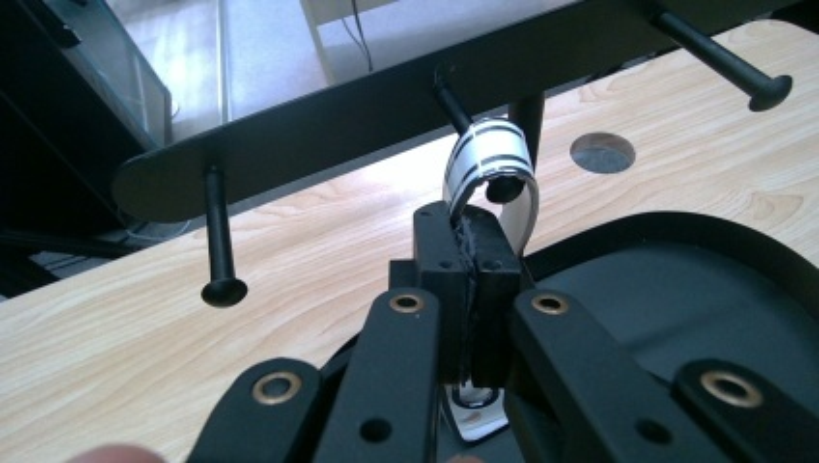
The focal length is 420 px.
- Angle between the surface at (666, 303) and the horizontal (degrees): 2
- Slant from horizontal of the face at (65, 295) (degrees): 0
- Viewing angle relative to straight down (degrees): 39
